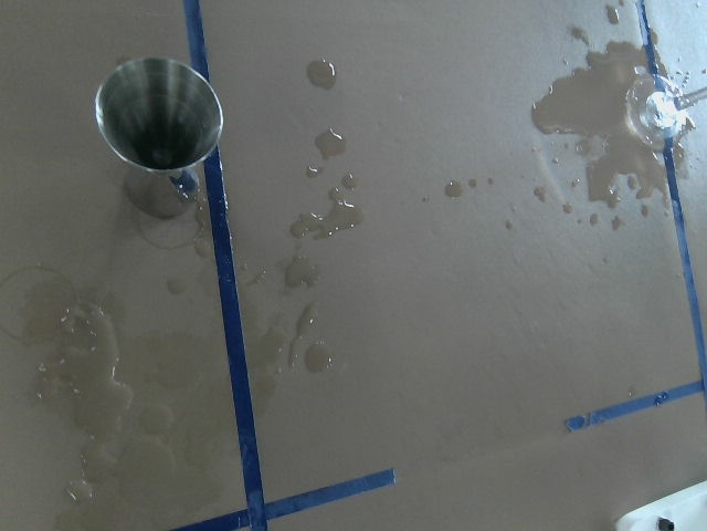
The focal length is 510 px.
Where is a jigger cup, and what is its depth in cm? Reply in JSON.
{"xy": [144, 91], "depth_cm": 21.9}
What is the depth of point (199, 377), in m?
0.31
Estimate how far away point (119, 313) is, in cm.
29.9
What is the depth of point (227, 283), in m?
0.32
